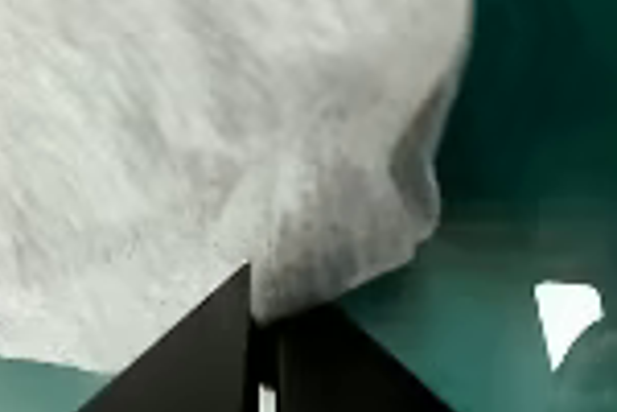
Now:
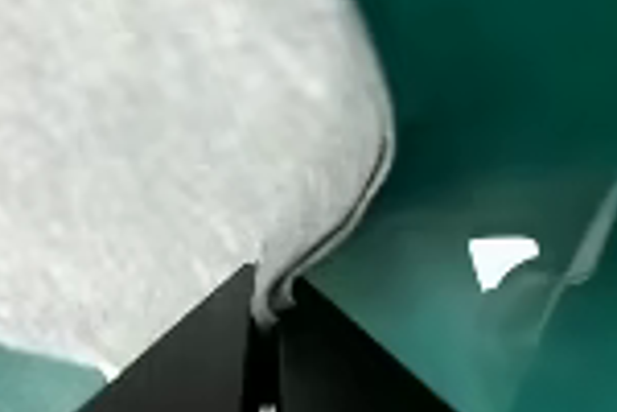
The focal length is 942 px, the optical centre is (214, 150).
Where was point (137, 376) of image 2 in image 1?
on the gripper
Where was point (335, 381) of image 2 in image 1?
on the gripper
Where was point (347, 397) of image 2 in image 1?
on the gripper
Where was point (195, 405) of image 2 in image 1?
on the gripper
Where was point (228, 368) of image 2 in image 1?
on the gripper
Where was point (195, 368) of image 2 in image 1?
on the gripper
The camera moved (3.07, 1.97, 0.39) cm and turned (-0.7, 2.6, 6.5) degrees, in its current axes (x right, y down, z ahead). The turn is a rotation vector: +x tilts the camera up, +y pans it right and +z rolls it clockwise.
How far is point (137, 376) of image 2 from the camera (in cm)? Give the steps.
Same point in image 1: it moves with the camera, so can't triangulate
Depth ~ 12.2 cm
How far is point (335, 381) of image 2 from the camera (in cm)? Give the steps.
Same point in image 1: it moves with the camera, so can't triangulate
Depth ~ 12.2 cm
